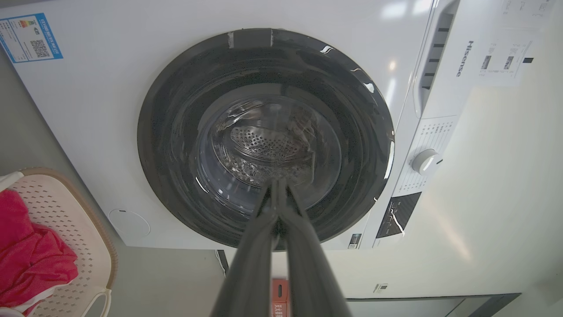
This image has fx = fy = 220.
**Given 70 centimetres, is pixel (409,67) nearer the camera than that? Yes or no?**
Yes.

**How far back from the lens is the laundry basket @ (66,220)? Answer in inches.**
About 16.6 inches.

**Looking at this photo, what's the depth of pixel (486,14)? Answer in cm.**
About 35.7 centimetres.

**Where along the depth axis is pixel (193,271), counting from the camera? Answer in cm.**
About 117.8 centimetres.

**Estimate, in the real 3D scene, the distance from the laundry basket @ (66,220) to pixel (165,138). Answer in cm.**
About 26.2 centimetres.

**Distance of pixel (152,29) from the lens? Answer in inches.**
About 13.8 inches.

